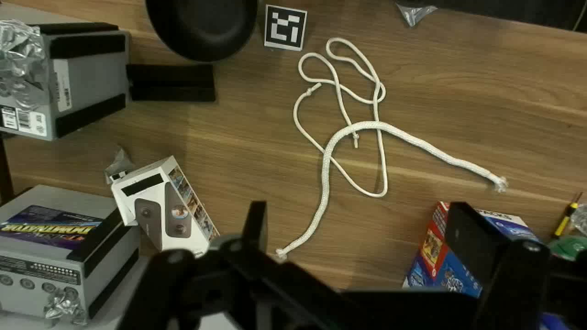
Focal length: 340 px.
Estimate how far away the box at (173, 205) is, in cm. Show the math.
Actual span ≈ 12.5 cm
Opposite edges: (140, 224), (195, 194)
Apparent span = √((195 − 140)² + (224 − 194)²) = 63 px
Depth = focal length × actual span / apparent span = 340 × 12.5 / 63 = 67.5 cm
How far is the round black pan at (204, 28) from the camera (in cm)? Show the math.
Actual span ≈ 15.3 cm
Opposite edges: (155, 31), (252, 31)
Apparent span = 252 − 155 = 97 px
Depth = focal length × actual span / apparent span = 340 × 15.3 / 97 = 53.6 cm
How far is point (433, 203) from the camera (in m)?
0.682
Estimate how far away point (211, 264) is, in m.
0.113
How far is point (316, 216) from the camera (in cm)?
71.4
